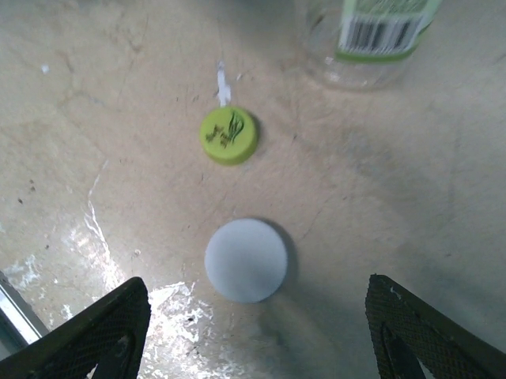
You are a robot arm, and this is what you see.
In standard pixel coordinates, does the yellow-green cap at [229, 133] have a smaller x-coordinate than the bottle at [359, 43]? yes
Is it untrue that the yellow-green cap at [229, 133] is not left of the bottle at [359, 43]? yes
